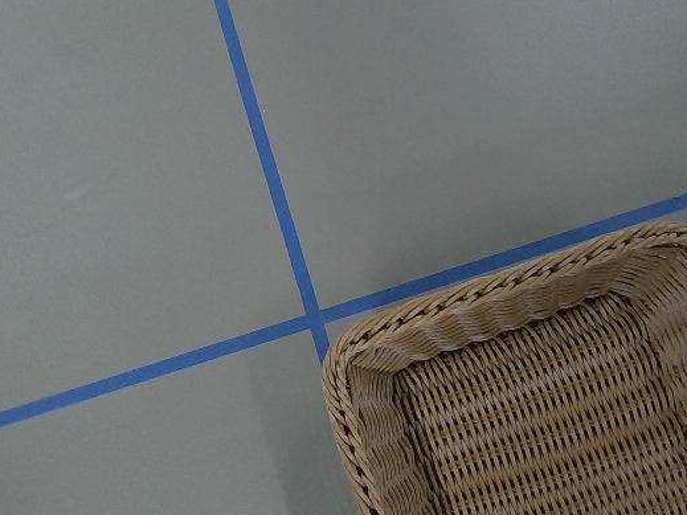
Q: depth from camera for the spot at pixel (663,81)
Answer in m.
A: 0.439 metres.
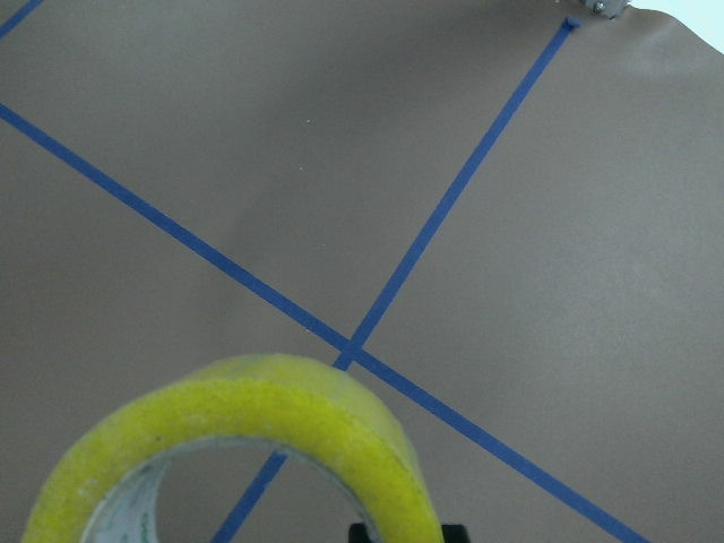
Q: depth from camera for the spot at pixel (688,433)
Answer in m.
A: 0.355 metres.
